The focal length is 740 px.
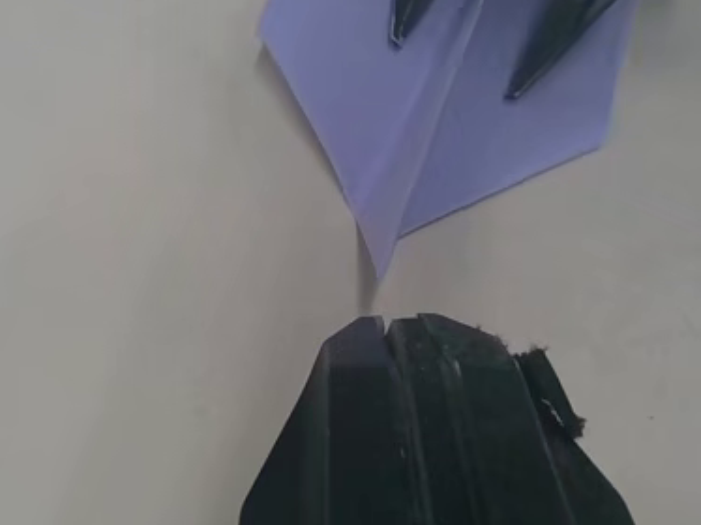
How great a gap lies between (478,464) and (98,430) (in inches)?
5.85

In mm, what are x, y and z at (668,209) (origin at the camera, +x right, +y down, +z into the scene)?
(88, -15, 206)

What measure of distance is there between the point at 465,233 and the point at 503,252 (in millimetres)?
12

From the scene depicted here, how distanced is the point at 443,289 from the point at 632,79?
93 millimetres

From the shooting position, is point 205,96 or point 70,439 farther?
point 205,96

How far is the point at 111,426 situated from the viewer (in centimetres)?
18.9

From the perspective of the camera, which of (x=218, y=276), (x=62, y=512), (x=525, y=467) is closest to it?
(x=525, y=467)

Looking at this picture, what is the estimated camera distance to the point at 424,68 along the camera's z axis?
233mm

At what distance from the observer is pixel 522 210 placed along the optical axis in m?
0.210

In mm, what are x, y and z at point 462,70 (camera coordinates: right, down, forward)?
(35, -60, 232)

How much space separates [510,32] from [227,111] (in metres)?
0.095

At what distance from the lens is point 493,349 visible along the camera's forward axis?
0.075m

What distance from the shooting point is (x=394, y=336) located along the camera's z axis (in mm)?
81

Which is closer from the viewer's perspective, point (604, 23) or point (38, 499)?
point (38, 499)

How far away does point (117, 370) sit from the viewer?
0.198 m

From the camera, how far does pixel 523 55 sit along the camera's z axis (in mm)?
224

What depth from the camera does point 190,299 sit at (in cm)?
21.0

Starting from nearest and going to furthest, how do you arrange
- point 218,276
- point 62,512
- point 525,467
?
point 525,467 → point 62,512 → point 218,276

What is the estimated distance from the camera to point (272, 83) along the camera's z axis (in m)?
0.246

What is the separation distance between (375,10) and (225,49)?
0.056 m

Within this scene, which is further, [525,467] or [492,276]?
[492,276]

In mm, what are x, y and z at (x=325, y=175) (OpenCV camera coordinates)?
(-8, -26, 225)

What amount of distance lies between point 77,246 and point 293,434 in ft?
0.562
